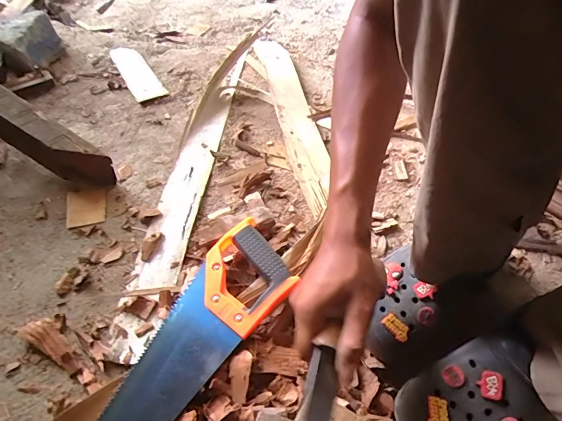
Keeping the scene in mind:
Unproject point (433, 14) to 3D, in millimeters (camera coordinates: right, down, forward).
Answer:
(79, -102, 188)

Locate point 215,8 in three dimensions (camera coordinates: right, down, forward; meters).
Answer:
(-0.185, -0.574, 1.035)

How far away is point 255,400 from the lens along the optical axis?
389 mm

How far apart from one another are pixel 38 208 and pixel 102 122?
21.1 cm

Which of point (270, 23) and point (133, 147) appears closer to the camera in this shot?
point (133, 147)

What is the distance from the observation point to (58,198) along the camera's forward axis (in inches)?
22.28

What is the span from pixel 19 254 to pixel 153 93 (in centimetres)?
38.4

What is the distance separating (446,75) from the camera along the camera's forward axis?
198 millimetres

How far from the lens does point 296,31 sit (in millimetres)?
1000

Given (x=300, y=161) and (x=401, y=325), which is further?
(x=300, y=161)

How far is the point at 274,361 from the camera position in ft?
1.356

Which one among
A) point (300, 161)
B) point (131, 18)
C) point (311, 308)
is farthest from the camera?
point (131, 18)

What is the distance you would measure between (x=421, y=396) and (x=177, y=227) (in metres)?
0.379

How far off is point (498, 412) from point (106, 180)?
1.928 feet

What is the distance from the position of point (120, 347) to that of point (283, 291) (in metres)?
0.203

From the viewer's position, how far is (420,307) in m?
0.421

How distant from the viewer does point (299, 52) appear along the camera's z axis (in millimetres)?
934

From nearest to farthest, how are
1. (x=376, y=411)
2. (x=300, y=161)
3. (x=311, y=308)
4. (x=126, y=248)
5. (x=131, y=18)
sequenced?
(x=311, y=308) < (x=376, y=411) < (x=126, y=248) < (x=300, y=161) < (x=131, y=18)

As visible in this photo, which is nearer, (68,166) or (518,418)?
(518,418)

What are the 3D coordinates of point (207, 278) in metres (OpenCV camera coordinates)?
(-0.092, 0.085, 0.454)

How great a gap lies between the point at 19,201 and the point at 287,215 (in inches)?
16.20

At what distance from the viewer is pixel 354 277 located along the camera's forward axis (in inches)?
12.95

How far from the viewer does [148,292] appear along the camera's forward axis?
47.7cm
